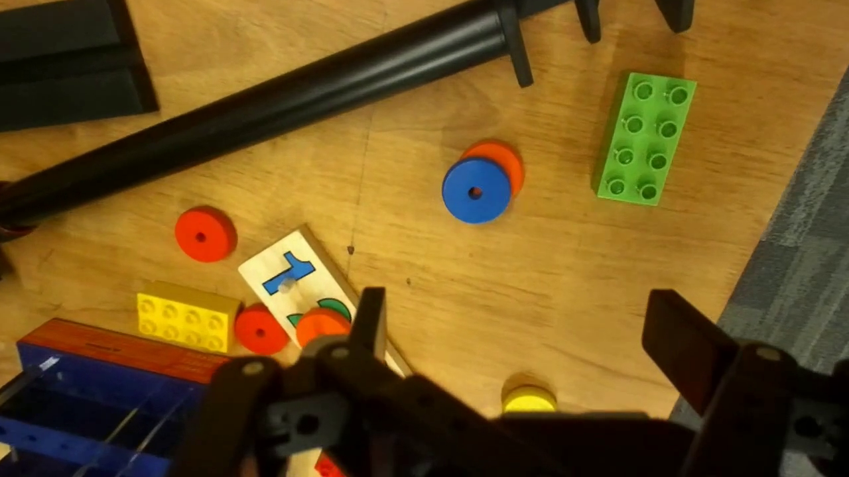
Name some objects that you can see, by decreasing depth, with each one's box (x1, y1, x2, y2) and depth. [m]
- red disc: [234, 303, 291, 355], 0.334 m
- yellow toy brick: [137, 282, 241, 352], 0.325 m
- yellow cylinder: [503, 386, 557, 413], 0.322 m
- orange disc: [175, 206, 237, 262], 0.312 m
- wooden number puzzle board: [239, 225, 411, 376], 0.311 m
- orange disc: [296, 307, 351, 348], 0.309 m
- black plastic part: [0, 0, 158, 131], 0.288 m
- blue disc: [442, 157, 511, 224], 0.270 m
- orange disc: [460, 140, 525, 197], 0.261 m
- green toy brick: [592, 73, 696, 205], 0.241 m
- black plastic tube: [0, 0, 532, 239], 0.213 m

